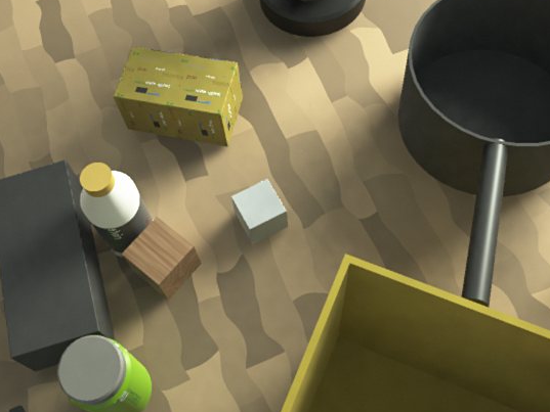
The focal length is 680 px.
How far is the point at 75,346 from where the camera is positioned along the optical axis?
22.88 inches

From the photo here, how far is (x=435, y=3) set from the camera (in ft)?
2.34

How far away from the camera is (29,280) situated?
2.160 feet

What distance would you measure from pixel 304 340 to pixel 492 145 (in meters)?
0.26

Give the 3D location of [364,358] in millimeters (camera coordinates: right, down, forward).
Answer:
(86, 149, 676)

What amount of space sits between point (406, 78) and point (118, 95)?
30.8 cm

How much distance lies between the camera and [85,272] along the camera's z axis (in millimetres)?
660

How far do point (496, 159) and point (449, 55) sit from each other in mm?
232

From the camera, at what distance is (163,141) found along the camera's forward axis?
2.599ft

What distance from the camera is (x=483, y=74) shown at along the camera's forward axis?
2.642 feet

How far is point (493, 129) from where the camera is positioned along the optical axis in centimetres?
77.4

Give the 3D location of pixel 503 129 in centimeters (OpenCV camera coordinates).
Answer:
(25.2, -8.5, 77.4)

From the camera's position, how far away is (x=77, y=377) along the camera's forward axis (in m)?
0.57

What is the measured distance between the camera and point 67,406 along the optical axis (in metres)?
0.67

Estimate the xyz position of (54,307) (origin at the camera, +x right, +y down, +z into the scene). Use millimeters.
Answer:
(-212, 98, 646)
